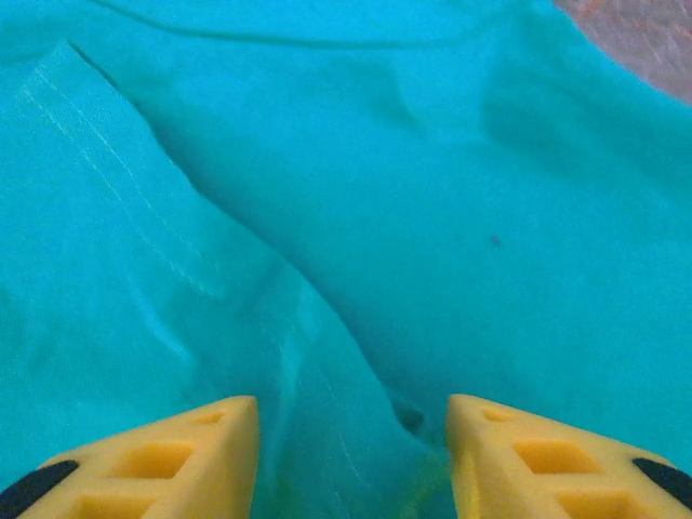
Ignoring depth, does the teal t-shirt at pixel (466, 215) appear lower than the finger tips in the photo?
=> no
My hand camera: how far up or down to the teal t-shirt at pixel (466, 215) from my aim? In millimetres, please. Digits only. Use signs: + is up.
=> +33
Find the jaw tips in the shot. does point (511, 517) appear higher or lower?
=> lower
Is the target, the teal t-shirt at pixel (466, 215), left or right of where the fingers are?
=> right
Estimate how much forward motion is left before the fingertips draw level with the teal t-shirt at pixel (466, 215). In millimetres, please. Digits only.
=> 36
